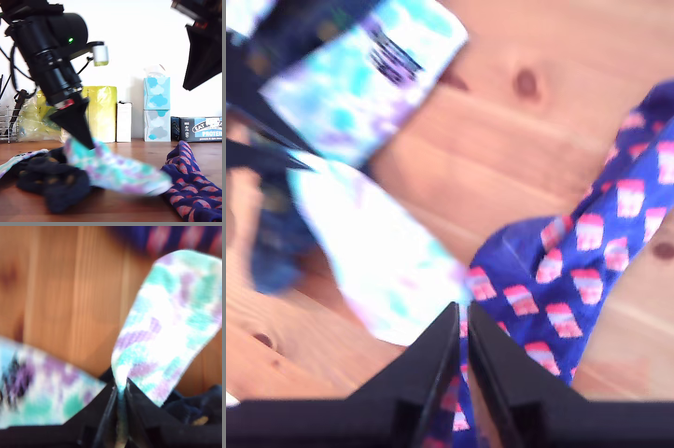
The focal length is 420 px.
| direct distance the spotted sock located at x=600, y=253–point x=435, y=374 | 18.5 cm |
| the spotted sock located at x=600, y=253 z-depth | 24.7 cm |
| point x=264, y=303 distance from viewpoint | 31.6 cm |
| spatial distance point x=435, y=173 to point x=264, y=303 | 15.8 cm |
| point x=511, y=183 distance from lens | 29.3 cm |
